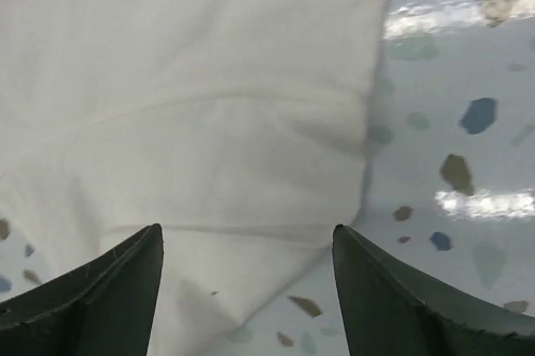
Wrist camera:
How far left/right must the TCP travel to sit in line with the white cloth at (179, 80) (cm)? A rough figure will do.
3 cm left to line up with the white cloth at (179, 80).
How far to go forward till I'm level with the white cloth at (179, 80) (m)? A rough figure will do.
Estimated 0.09 m.
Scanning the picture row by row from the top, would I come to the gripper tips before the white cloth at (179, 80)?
No.
